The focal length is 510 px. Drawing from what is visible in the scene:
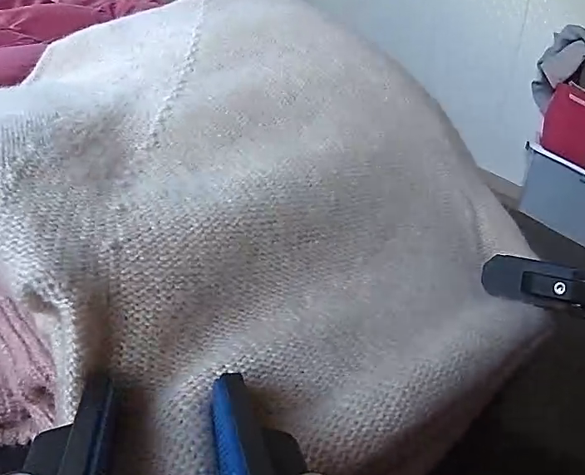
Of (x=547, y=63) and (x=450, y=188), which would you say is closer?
(x=450, y=188)

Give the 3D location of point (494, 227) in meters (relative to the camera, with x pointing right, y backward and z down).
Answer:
(0.096, -0.228, -0.005)

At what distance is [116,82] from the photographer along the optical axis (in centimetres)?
19.9

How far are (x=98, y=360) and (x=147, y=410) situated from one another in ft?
0.05

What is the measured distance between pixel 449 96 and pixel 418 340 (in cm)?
247.1

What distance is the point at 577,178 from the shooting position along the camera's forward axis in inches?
73.12

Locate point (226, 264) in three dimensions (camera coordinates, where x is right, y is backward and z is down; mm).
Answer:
(-18, -140, 7)

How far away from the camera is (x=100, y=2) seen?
1162 millimetres

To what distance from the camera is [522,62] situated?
2.17 metres

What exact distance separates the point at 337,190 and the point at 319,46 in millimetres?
94

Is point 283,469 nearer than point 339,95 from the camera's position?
Yes

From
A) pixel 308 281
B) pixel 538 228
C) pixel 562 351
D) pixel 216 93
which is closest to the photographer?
pixel 308 281

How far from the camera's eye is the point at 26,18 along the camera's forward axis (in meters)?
0.85

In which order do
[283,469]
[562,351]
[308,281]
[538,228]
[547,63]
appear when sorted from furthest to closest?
[547,63]
[538,228]
[562,351]
[308,281]
[283,469]

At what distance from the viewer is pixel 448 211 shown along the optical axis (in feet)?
0.70

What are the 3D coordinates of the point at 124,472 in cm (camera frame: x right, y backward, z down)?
(-3.5, -10.1, 5.2)

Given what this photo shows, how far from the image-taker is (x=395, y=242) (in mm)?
183

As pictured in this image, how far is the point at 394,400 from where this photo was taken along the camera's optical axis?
140 mm

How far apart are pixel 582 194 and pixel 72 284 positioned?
85.62 inches

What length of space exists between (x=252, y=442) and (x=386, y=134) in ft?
0.50

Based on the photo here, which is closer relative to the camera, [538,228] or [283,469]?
[283,469]

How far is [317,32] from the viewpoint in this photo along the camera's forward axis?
9.59 inches

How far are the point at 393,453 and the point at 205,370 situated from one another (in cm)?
6.1
